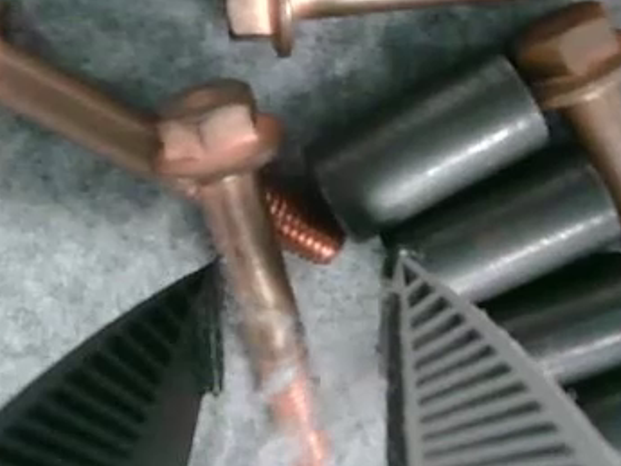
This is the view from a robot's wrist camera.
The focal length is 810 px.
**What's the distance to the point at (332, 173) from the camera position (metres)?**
about 0.12 metres

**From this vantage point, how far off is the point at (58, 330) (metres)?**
about 0.14 metres

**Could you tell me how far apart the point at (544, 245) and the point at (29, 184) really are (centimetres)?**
about 8 centimetres

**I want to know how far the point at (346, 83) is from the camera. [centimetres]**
about 13 centimetres

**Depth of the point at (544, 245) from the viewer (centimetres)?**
about 13 centimetres

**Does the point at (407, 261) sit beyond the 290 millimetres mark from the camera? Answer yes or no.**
no

